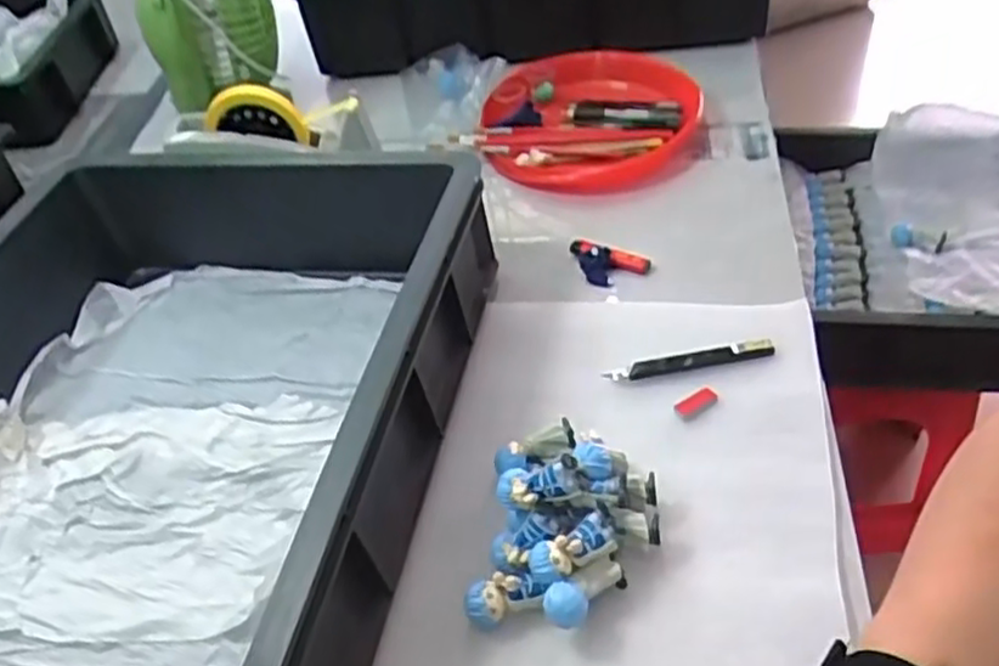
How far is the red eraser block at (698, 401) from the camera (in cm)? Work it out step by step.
Opposite edges: (677, 415), (715, 391)
Actual size across the line of sight ≈ 3.5 cm
Size in the image = √((715 − 677)² + (415 − 391)²) = 45 px
Focal length ≈ 810 px
Distance = focal length × actual size ÷ size in the image = 810 × 3.5 ÷ 45 = 63.0 cm
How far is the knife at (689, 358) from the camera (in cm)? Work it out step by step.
Opposite edges: (603, 376), (774, 346)
Actual size across the line of sight ≈ 14.4 cm
Size in the image = √((774 − 603)² + (376 − 346)²) = 174 px
Distance = focal length × actual size ÷ size in the image = 810 × 14.4 ÷ 174 = 67.0 cm
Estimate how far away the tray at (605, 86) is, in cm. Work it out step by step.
Opposite edges: (479, 122), (702, 122)
Actual size across the line of sight ≈ 25.4 cm
Size in the image = 702 − 479 = 223 px
Distance = focal length × actual size ÷ size in the image = 810 × 25.4 ÷ 223 = 92.3 cm
